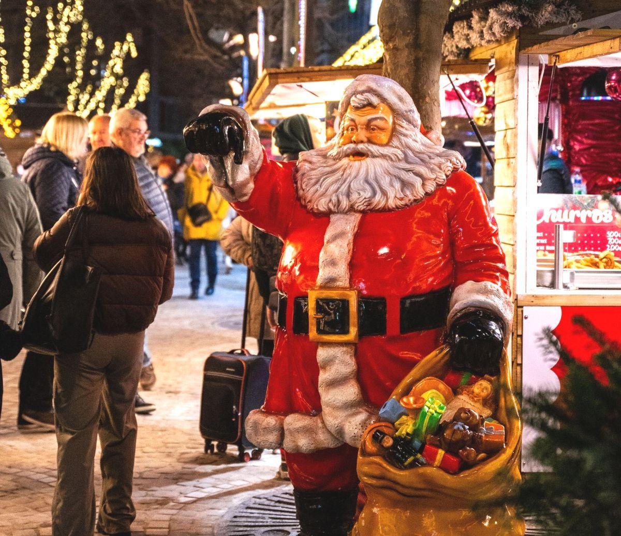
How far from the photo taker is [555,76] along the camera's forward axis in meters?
6.78

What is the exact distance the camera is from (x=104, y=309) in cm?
436

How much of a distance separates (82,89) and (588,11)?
3141 cm

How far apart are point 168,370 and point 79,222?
5026mm

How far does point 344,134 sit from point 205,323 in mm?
8332

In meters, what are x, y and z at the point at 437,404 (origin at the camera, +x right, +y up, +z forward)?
(0.46, -0.49, 3.27)

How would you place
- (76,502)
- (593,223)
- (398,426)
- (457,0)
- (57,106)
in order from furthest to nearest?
1. (57,106)
2. (457,0)
3. (593,223)
4. (76,502)
5. (398,426)

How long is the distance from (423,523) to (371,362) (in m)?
0.70

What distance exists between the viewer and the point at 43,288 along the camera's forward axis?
4363 mm

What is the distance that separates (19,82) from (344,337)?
84.4 feet

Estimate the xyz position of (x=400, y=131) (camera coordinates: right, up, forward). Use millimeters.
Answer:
(389, 591, 3957)

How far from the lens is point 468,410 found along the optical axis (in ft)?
10.5

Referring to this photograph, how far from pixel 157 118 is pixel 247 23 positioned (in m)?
26.5

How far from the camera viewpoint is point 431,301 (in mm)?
3770

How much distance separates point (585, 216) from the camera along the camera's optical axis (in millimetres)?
5812

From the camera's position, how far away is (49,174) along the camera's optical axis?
22.6 feet

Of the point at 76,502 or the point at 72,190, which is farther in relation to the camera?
the point at 72,190

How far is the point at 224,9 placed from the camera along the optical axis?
73.9 ft

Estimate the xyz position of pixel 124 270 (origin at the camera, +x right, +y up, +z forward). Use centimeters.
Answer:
(-91, -1, 447)

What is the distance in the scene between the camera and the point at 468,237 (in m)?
3.79

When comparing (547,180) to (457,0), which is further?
(457,0)

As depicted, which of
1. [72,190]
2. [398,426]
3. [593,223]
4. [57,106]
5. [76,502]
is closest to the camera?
[398,426]

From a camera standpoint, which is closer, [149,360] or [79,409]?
[79,409]
